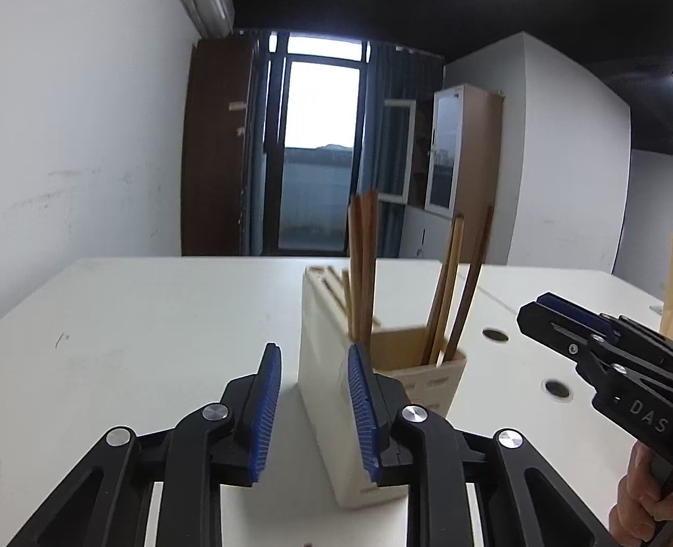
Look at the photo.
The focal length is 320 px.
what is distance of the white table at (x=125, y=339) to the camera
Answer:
Somewhere near 1.4 feet.
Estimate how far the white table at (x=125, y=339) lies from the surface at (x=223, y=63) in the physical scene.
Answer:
The distance is about 6.9 feet.
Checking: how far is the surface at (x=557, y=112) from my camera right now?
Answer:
The surface at (x=557, y=112) sits about 6.1 feet away.
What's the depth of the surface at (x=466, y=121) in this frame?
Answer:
The surface at (x=466, y=121) sits about 6.8 feet away.
